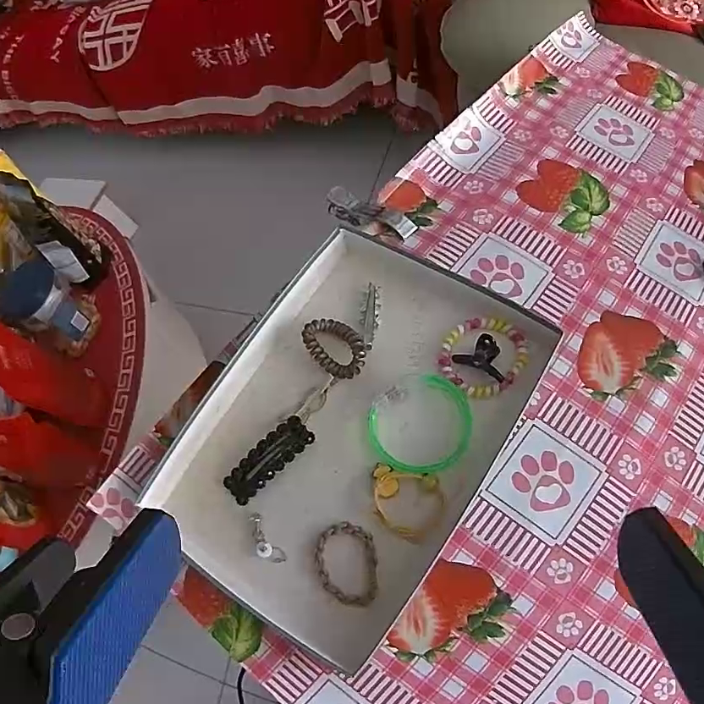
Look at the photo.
The white shallow box @ (324, 485) lies at a distance from the black beaded hair clip @ (291, 436) of about 4.5 cm.
To fit around the white shallow box, the fingers should spread 21.4 cm.
